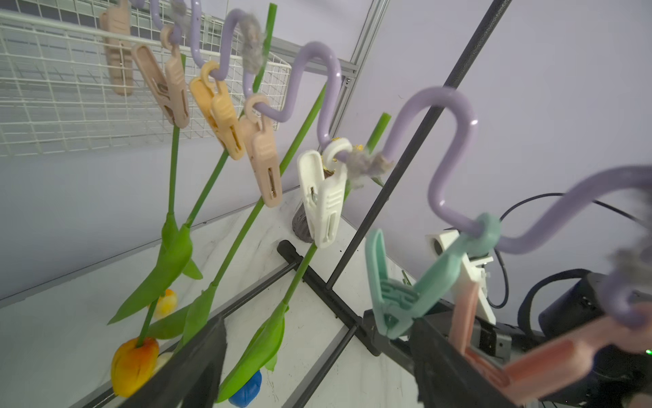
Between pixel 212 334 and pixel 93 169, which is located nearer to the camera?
pixel 212 334

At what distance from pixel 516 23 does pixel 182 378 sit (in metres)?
0.72

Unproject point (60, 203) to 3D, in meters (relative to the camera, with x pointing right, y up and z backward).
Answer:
(-0.380, -0.004, -0.334)

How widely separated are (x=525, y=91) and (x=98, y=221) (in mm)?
862

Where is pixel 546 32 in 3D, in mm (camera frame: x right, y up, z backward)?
(449, 314, -454)

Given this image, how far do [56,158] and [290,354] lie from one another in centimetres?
44.7

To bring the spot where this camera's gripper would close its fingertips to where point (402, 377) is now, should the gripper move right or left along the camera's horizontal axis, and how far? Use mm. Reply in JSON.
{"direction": "right", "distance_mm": 164}

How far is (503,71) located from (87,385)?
889mm

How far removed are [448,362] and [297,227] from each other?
573 mm

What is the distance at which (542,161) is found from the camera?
0.51m

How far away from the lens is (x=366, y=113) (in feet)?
2.33

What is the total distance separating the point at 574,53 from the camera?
1.444ft

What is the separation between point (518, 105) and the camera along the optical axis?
1.655 feet

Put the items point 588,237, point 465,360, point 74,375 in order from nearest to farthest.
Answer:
point 465,360 < point 74,375 < point 588,237

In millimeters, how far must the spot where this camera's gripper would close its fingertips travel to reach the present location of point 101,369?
409

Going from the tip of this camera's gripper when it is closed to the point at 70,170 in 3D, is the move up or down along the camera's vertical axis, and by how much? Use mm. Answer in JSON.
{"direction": "up", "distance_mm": 91}

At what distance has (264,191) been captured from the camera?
14.4 cm

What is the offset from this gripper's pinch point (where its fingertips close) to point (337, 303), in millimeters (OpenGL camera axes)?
(38, -160, -409)

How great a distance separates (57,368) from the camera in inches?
11.84

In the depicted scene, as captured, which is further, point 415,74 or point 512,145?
point 415,74

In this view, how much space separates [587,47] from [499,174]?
0.25 m

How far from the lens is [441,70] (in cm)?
57.0

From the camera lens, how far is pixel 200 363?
0.07m

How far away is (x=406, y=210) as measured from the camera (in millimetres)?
715

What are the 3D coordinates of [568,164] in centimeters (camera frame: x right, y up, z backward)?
(52.4, 7.3, -48.3)

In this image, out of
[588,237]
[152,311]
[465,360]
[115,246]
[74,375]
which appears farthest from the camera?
[588,237]

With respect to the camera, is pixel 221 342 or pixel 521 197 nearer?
pixel 221 342
